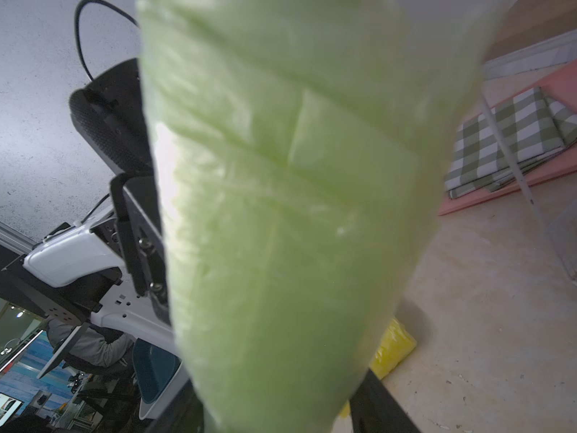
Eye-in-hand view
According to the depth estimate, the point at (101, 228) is 269 mm from the camera.
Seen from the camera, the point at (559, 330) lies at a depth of 225 mm.
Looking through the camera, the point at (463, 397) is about 244 mm away.
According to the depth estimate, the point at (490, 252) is 314 mm from the camera.
